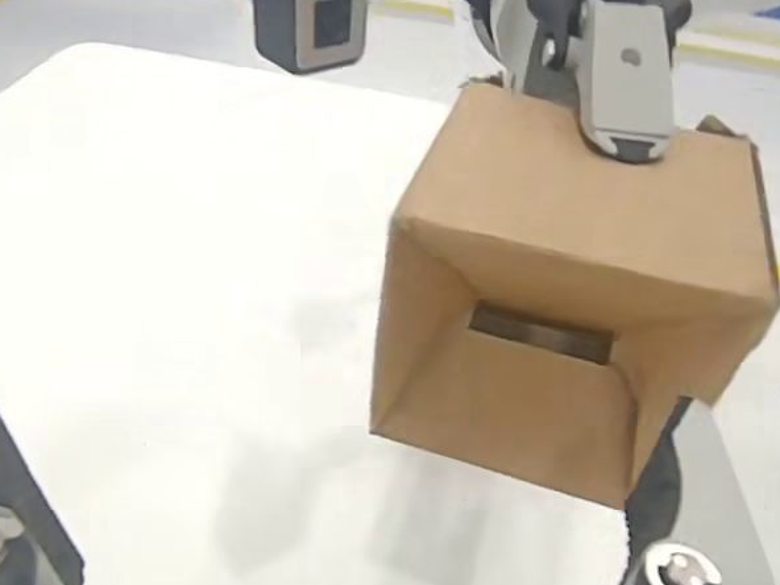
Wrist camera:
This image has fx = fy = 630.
I'd like to know the width of the brown cardboard carton at (x=563, y=291). [centimeters] Roughly is fine. Leave out the unit.
Answer: 8
Compute the depth of the brown cardboard carton at (x=563, y=291) in camera coordinates. [centimeters] Roughly is fine. Leave out the unit.
Answer: 15
